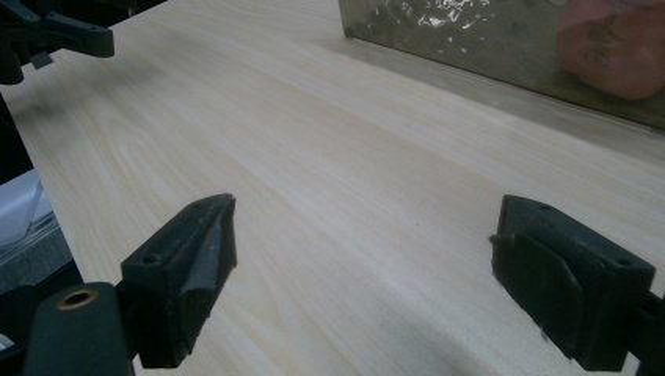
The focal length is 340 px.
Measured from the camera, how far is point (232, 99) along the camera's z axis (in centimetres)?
28.4

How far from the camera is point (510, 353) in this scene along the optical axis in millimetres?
131

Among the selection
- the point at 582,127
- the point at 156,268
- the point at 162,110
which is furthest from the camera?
the point at 162,110

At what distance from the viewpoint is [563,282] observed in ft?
0.23

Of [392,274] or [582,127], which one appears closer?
[392,274]

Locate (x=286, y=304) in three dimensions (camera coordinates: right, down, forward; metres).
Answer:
(-0.022, 0.055, 0.160)

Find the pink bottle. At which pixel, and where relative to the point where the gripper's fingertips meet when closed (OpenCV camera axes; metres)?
(615, 43), offset (0.134, -0.080, 0.058)

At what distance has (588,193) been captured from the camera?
0.17m

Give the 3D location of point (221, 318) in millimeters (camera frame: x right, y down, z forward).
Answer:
(-52, 62, 162)

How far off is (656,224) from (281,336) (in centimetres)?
17.6

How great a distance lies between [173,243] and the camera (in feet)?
0.23

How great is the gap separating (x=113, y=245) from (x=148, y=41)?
29.7 cm

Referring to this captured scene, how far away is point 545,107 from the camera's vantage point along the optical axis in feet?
0.70

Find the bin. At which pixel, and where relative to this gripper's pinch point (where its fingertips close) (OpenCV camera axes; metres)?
(471, 36), offset (0.083, -0.106, 0.111)

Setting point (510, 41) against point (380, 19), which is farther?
point (380, 19)

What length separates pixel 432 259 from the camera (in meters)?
0.16

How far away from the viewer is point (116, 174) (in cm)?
24.7

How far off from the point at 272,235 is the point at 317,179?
0.148ft

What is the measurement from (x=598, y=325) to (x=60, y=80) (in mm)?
487
